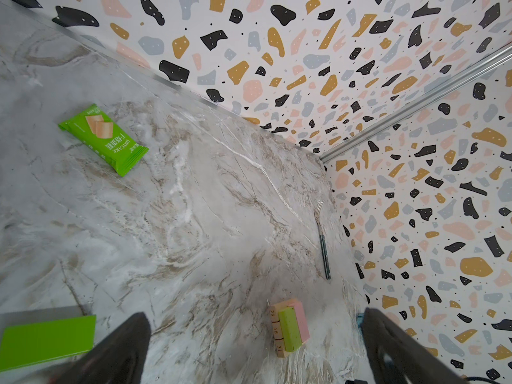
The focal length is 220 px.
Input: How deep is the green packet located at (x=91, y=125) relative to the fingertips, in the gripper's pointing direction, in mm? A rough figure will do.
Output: 219
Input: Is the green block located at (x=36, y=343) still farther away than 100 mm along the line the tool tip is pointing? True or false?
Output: false
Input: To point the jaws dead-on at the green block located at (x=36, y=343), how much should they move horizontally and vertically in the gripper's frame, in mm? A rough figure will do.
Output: 181 left and 89 down
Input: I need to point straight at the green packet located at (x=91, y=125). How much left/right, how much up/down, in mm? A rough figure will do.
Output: 201 left and 47 up
